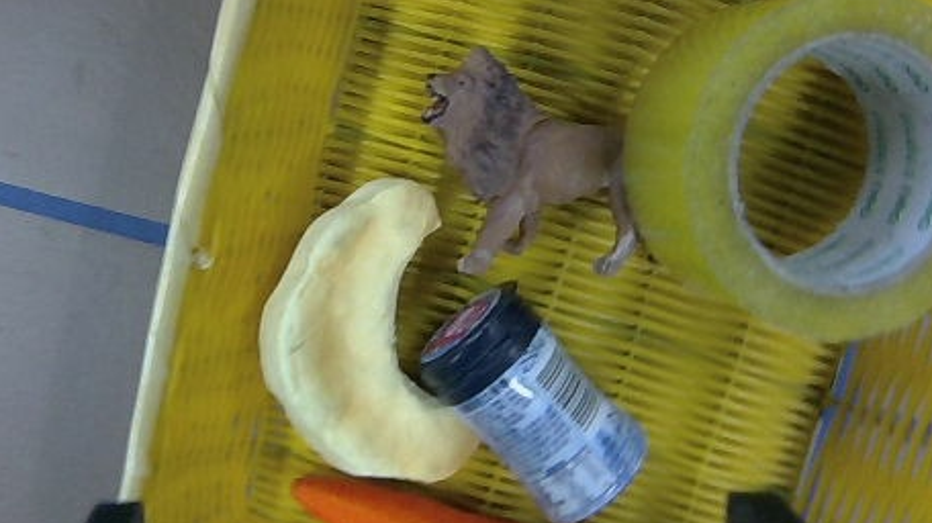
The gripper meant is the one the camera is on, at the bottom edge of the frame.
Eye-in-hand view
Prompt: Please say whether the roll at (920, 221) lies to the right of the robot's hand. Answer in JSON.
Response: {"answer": true}

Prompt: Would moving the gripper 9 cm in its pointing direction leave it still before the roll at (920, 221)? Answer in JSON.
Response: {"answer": true}

